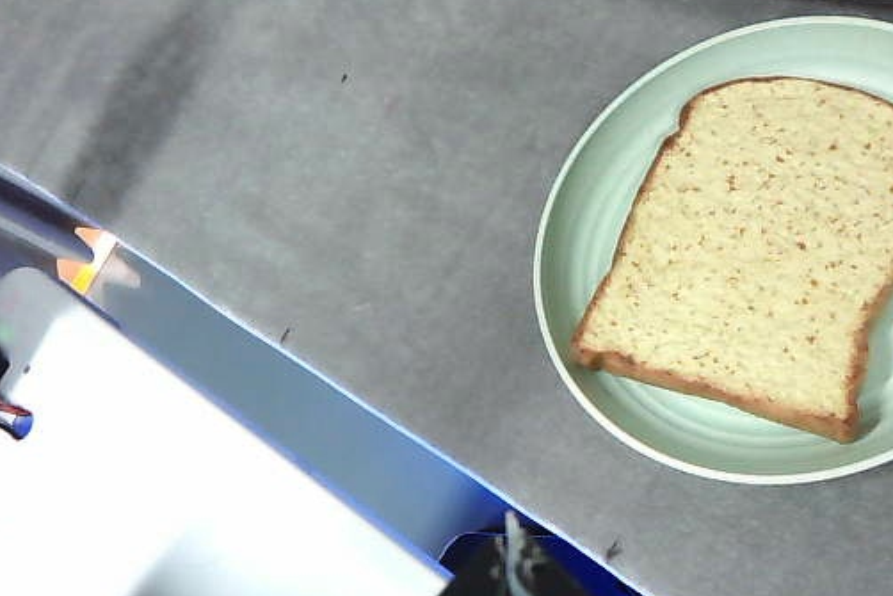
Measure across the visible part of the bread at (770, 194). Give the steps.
Physical size ~ 14.2 cm
Edge pixels: (711, 397), (805, 78)
Apparent size = sqrt((805 - 711)**2 + (397 - 78)**2) = 333 px
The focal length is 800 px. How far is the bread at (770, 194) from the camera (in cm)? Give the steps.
Distance = focal length * physical size / apparent size = 800 * 14.2 / 333 = 34.1 cm
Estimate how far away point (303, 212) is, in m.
0.453
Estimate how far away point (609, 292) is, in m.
0.340
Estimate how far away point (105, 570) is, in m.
0.440
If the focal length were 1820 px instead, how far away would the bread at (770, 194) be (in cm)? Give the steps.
Distance = focal length * physical size / apparent size = 1820 * 14.2 / 333 = 77.6 cm
